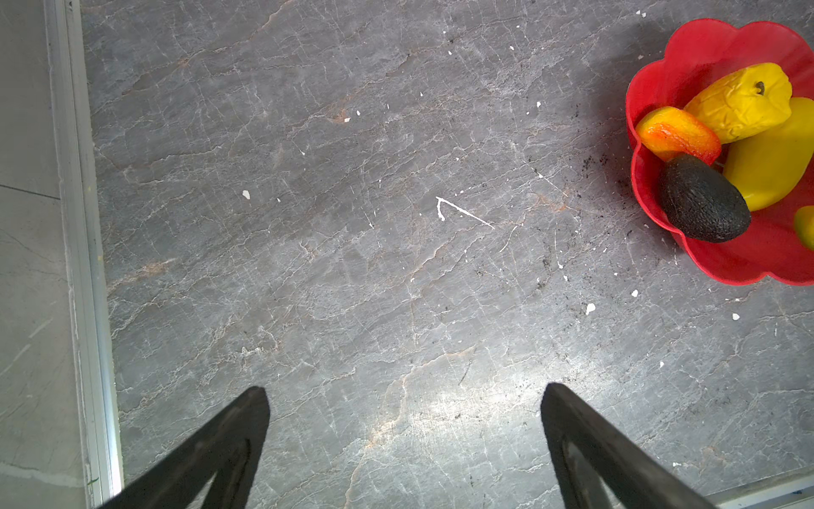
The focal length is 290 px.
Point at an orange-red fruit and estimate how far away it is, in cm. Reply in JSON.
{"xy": [674, 133], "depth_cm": 28.2}
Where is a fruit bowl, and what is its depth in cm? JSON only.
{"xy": [710, 48], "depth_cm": 30.6}
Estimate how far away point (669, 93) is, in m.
0.305
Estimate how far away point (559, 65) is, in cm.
32.9
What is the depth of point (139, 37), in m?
0.312
